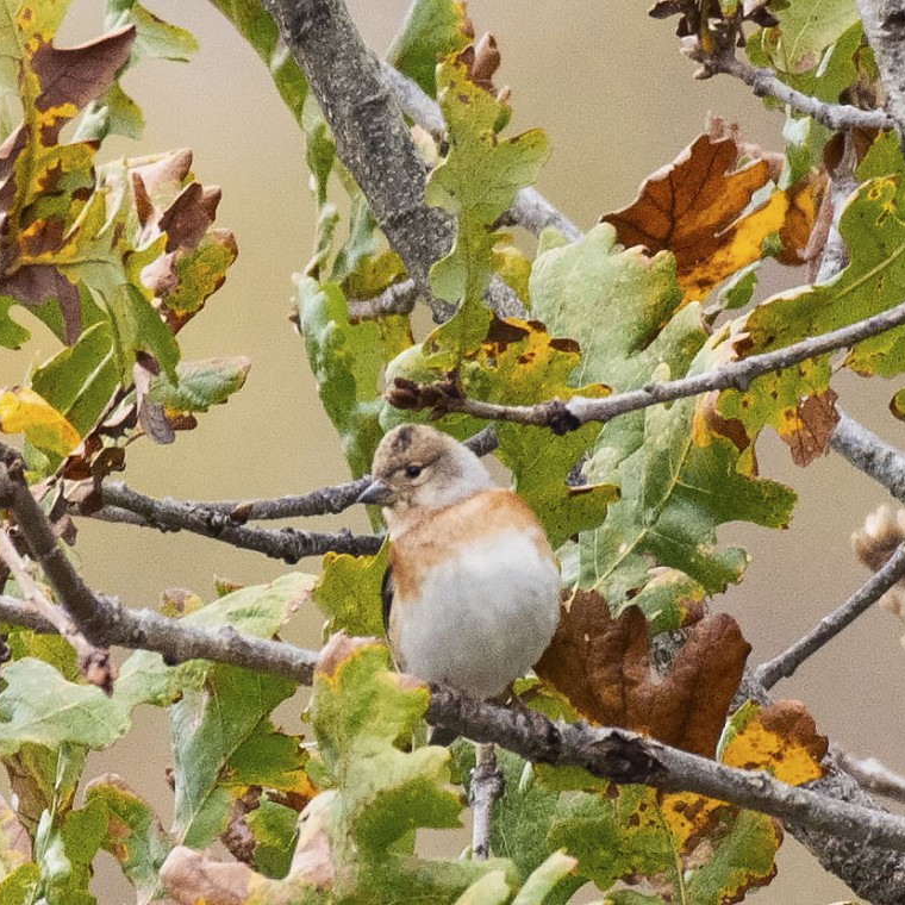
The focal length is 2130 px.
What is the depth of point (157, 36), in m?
0.712
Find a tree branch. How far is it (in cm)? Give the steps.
Position in the image: (230, 526)
Opposite edges: (77, 509), (378, 549)
Size in pixels = sqrt((378 - 77)**2 + (549 - 509)**2) = 304 px
Physical size ~ 10.7 cm
Distance = focal length * physical size / size in pixels = 2130 * 10.7 / 304 = 75.0 cm
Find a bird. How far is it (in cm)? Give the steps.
Position in the image: (459, 567)
Opposite edges: (413, 424), (501, 694)
Size in pixels = sqrt((501 - 413)**2 + (694 - 424)**2) = 284 px
Physical size ~ 11.1 cm
Distance = focal length * physical size / size in pixels = 2130 * 11.1 / 284 = 83.2 cm
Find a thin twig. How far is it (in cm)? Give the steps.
Position in the image: (291, 501)
Opposite edges: (104, 501), (498, 445)
Size in pixels = sqrt((498 - 104)**2 + (501 - 445)**2) = 398 px
Physical size ~ 14.8 cm
Distance = focal length * physical size / size in pixels = 2130 * 14.8 / 398 = 79.2 cm
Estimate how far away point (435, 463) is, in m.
0.874
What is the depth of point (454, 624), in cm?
82.8
